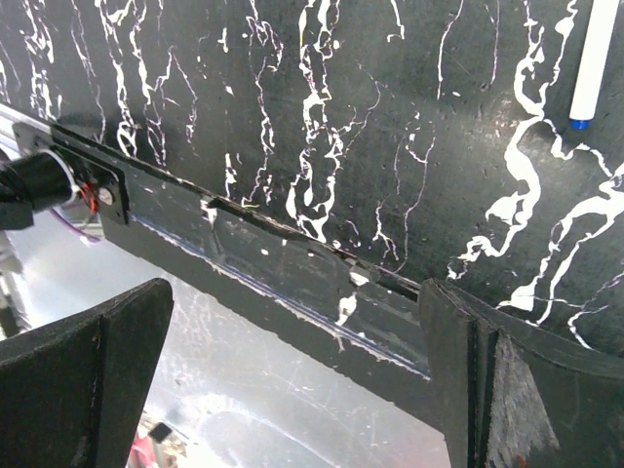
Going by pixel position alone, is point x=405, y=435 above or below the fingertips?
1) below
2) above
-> 1
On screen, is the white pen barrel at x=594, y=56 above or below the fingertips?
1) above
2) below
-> 1
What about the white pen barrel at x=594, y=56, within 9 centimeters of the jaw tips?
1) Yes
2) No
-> 2
